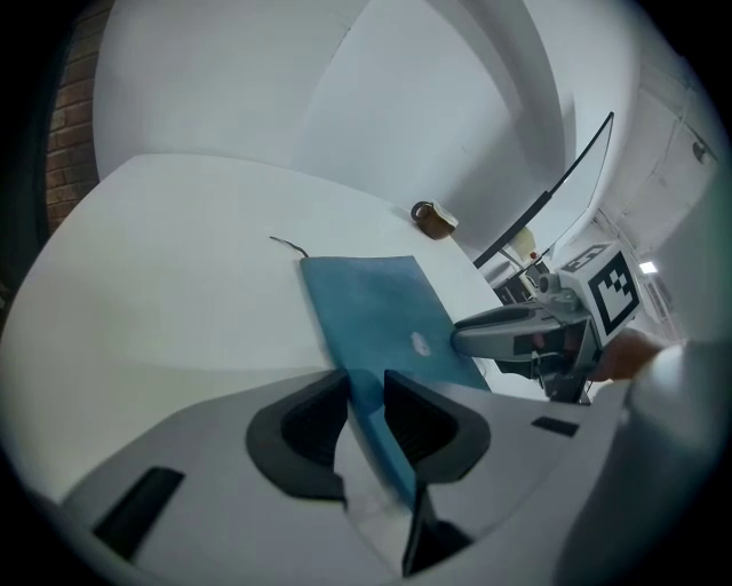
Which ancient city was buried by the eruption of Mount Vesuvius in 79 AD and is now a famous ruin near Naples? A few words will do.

Pompeii

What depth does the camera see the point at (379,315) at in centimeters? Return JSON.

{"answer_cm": 15.0}

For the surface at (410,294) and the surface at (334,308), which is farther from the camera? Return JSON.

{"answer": "surface at (410,294)"}

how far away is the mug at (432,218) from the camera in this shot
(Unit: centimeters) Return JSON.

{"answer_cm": 36.7}

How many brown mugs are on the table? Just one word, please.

One

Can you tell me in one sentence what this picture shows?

A wide-angle view from a gripper shows a flat teal rectangular item on a white table, with a brown mug near the edge and a second gripper reaching in from the right.

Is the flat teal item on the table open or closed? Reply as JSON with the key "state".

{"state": "closed"}

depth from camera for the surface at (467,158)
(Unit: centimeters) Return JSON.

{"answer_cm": 54.7}

